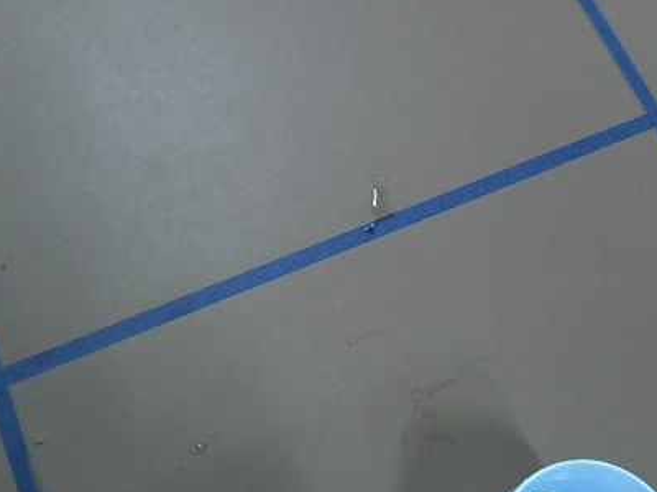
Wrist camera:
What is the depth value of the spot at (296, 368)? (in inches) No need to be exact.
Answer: 15 in
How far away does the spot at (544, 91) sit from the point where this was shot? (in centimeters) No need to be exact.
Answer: 48 cm
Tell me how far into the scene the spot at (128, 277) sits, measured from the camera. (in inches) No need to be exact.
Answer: 16 in
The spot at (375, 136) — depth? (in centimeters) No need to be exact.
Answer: 45 cm
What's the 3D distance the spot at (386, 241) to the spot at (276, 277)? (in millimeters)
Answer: 65 mm
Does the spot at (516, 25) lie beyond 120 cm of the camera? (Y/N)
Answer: N
